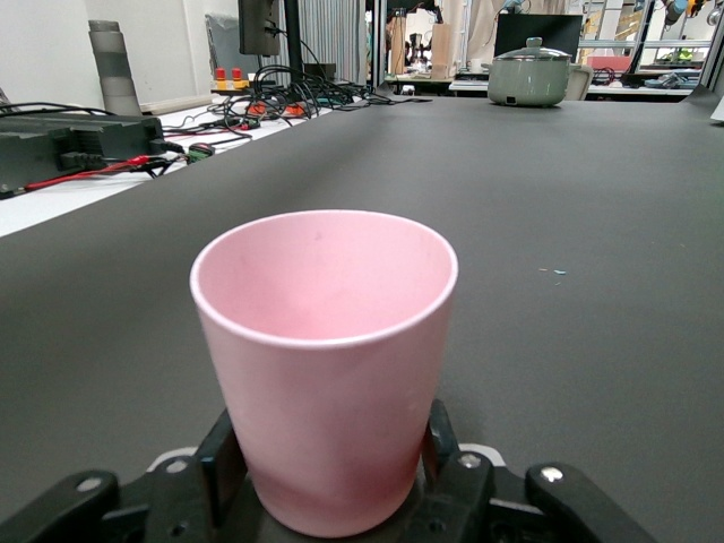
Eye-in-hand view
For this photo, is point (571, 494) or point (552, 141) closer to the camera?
Point (571, 494)
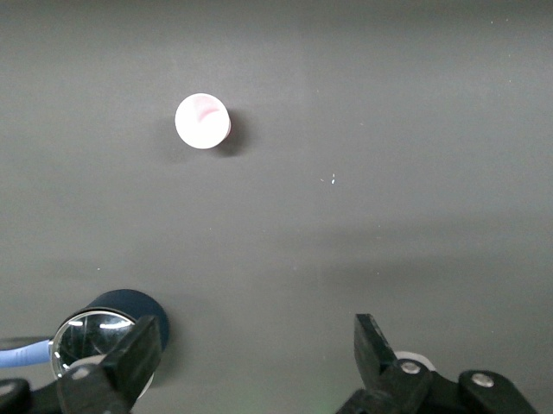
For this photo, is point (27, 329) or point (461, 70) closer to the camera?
Point (461, 70)
